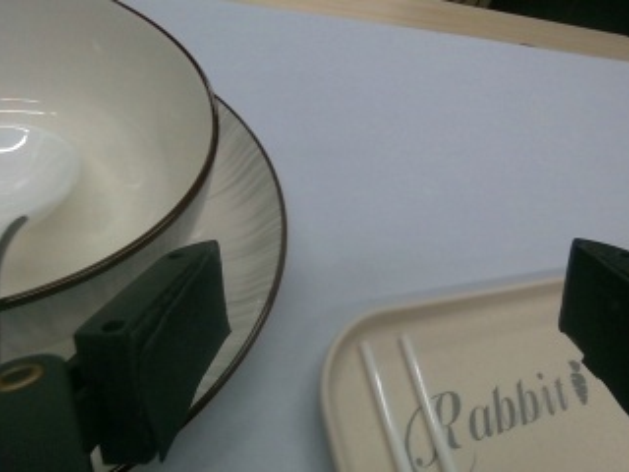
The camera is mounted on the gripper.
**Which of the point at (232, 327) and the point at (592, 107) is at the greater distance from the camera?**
point at (592, 107)

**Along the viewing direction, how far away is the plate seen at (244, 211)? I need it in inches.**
6.9

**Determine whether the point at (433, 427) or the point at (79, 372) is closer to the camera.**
point at (79, 372)

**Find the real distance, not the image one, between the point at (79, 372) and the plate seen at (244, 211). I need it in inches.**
4.5

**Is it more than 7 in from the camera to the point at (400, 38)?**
Yes.

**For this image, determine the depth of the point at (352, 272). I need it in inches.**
7.8

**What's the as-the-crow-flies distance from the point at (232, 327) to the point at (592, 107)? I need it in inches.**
14.7

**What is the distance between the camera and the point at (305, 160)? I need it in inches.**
9.1

